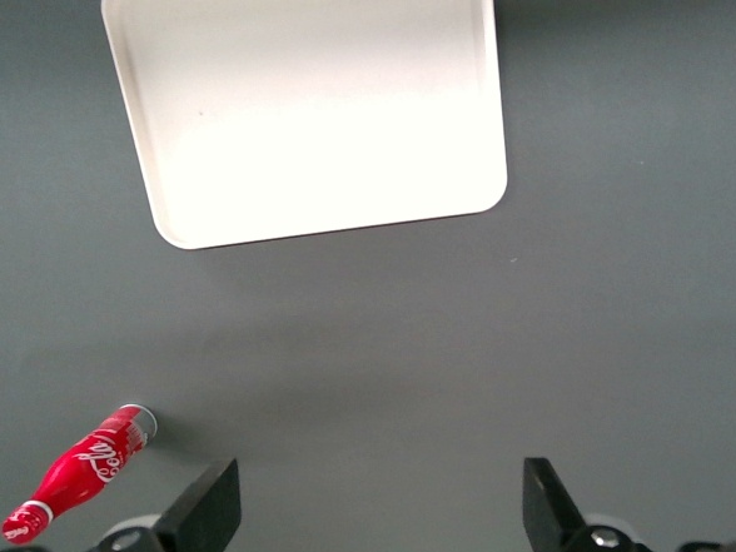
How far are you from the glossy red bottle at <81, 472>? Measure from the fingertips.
418 mm

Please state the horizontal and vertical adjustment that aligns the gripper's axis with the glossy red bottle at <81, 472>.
290 mm to the left and 140 mm down

